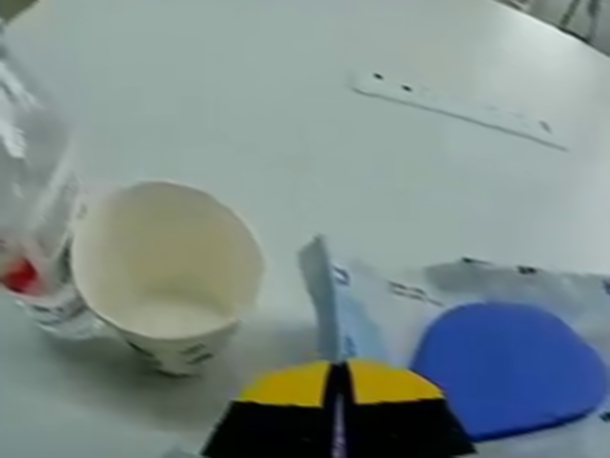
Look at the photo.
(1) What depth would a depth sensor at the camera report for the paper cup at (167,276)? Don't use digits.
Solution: nineteen centimetres
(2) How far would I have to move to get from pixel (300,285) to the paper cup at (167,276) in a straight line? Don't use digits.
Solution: eight centimetres
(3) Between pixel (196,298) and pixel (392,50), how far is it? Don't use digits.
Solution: thirty-eight centimetres
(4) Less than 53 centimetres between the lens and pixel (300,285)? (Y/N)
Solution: Y
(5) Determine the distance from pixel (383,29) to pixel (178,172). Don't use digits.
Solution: thirty-seven centimetres
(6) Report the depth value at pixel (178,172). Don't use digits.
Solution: twenty-six centimetres
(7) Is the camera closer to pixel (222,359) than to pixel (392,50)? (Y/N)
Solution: Y
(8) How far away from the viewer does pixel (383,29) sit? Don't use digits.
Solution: forty-eight centimetres
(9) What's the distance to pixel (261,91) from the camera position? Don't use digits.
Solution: thirty-three centimetres
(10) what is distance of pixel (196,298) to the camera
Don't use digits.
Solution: twenty centimetres
